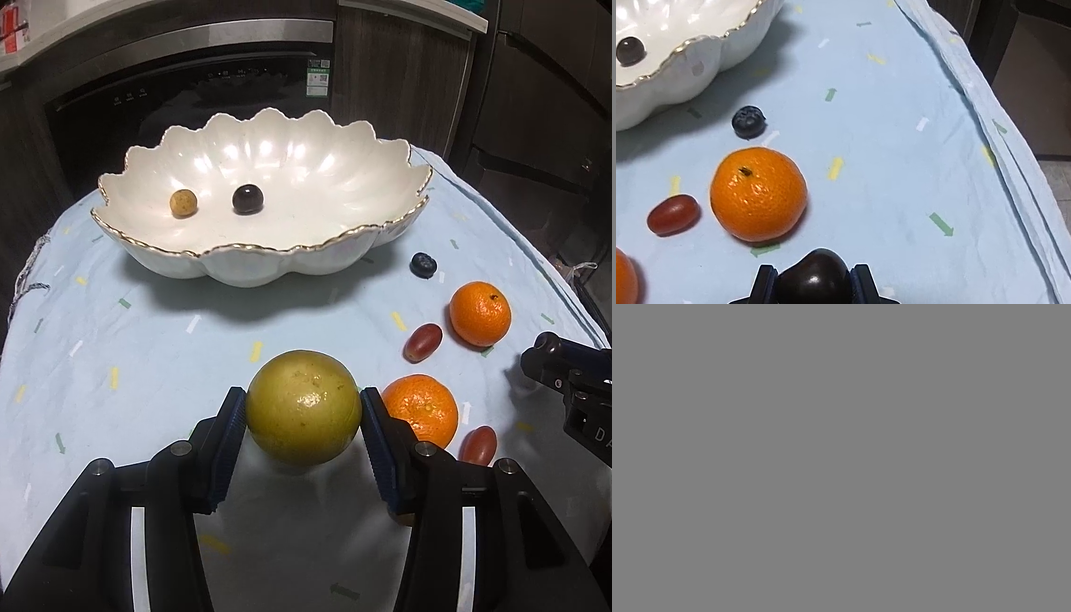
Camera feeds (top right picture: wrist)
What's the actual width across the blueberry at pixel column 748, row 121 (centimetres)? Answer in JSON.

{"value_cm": 2.0}

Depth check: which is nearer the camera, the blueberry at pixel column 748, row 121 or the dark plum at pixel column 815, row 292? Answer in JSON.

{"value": "dark plum"}

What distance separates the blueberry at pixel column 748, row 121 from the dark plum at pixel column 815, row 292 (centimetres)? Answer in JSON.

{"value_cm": 12.0}

